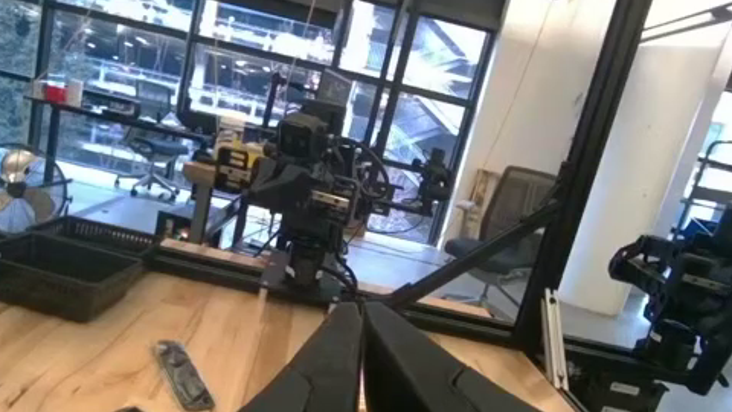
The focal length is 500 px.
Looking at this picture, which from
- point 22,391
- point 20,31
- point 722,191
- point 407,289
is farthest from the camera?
point 722,191

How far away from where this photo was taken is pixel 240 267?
0.79 meters

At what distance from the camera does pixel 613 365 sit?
2.612 feet

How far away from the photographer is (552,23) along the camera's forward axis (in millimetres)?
4026

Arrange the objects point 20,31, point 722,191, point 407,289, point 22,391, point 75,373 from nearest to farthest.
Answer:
point 22,391 < point 75,373 < point 407,289 < point 20,31 < point 722,191

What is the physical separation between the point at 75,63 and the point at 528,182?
142.87 inches

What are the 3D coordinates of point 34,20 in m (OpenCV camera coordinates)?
(-2.641, -1.481, 3.770)

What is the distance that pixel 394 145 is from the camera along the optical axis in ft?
13.44

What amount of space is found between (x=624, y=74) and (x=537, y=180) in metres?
3.01

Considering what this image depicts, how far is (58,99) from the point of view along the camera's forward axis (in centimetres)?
380.1

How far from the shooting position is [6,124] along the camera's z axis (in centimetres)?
384.3

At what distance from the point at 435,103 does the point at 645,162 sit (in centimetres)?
162.6

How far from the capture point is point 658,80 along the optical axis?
3834 millimetres

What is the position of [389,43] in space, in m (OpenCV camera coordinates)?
(0.172, -1.241, 3.892)

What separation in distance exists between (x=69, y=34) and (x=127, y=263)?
4079 mm

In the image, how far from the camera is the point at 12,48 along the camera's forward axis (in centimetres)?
377.6

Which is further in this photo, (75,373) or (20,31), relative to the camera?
(20,31)

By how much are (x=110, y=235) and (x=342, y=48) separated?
3449 millimetres

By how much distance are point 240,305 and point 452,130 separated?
3613 millimetres

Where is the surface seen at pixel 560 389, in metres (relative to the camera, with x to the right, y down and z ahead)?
(0.261, 0.249, 0.676)

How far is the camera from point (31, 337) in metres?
0.46

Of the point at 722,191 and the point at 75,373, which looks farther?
the point at 722,191

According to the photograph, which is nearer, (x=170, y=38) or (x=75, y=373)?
(x=75, y=373)
